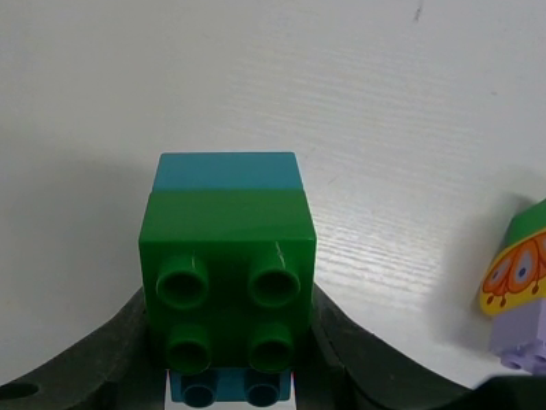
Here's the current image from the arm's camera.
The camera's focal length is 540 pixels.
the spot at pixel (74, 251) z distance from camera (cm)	26
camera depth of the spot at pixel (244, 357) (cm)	11
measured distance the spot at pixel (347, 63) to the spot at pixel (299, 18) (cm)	3
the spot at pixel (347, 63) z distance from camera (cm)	28
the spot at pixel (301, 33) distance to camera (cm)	28
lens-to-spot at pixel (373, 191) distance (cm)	28
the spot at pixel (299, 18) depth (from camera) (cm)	28
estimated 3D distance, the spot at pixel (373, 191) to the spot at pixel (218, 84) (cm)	10
